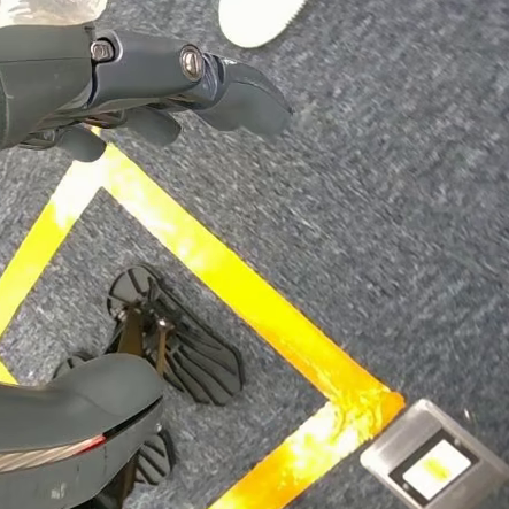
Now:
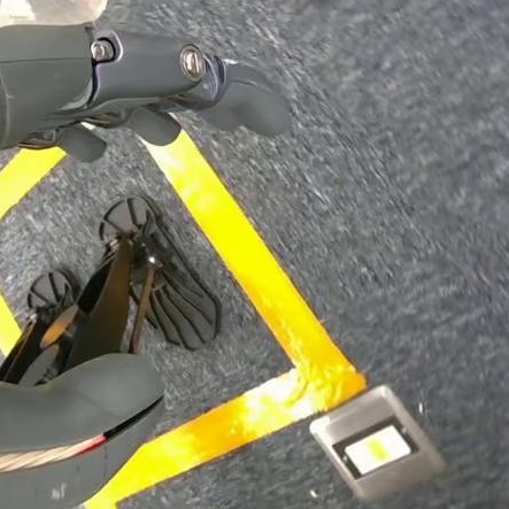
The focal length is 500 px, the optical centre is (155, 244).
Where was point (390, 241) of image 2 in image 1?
[387, 253]
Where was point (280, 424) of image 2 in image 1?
[330, 464]
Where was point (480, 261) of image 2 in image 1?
[480, 251]
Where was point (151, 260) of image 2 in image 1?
[161, 323]
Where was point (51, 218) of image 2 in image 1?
[59, 306]
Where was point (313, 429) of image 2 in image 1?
[364, 461]
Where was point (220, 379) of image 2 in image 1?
[257, 430]
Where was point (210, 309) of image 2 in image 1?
[231, 360]
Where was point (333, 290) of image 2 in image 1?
[346, 313]
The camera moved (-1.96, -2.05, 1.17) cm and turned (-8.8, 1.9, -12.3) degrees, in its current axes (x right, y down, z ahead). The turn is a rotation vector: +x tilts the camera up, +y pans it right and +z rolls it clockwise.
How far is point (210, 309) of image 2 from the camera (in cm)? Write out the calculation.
Same point in image 1: (231, 360)
Lens distortion: small
With the camera's turn undone = (231, 360) rotated by (8.8, -1.9, 12.3) degrees = (195, 293)
Shift in y = 293 - 309 = -16 px
Pixels from centre = 293 - 244 = 49 px
Depth = (focal length * move down - pixels from centre * move ahead) / shift = (500 * (-2.05) - 49 * 1.17) / (-16) = (-1025 - 57.33) / (-16) = -1082.33 / (-16) = 67.6 cm
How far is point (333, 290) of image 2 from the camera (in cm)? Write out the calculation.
Same point in image 1: (346, 313)
Lens distortion: small
With the camera's turn undone = (346, 313) rotated by (8.8, -1.9, 12.3) degrees = (314, 272)
Shift in x = 314 - 333 = -19 px
Pixels from centre = 314 - 155 = 159 px
Depth = (focal length * move right - pixels from centre * move ahead) / shift = (500 * (-1.96) - 159 * 1.17) / (-19) = (-980 - 186.03) / (-19) = -1166.03 / (-19) = 61.4 cm
